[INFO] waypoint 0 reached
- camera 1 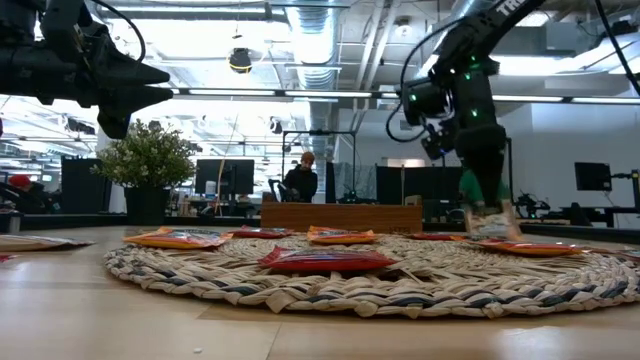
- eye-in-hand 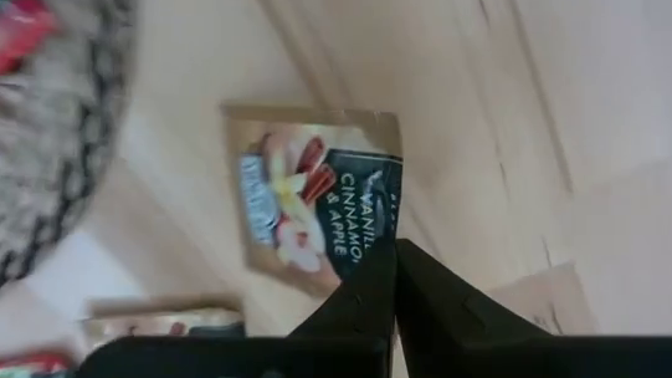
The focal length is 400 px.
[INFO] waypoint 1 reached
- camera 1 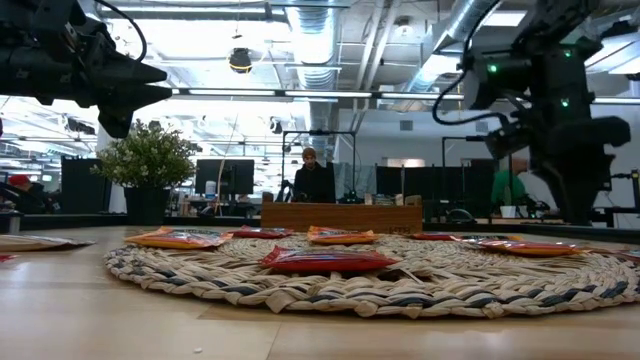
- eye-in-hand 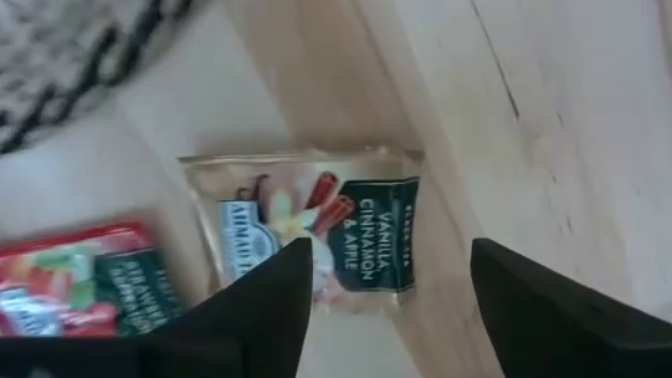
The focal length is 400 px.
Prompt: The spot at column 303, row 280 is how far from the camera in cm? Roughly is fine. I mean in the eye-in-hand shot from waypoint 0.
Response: 18 centimeters

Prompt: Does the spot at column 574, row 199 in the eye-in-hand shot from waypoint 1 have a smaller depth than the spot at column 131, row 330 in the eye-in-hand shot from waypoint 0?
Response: Yep

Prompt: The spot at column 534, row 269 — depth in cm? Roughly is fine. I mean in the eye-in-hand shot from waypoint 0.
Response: 17 centimeters

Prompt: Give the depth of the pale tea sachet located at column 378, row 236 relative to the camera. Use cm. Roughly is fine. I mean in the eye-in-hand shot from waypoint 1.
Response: 14 centimeters

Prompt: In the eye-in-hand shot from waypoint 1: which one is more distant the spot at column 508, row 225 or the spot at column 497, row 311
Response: The spot at column 508, row 225

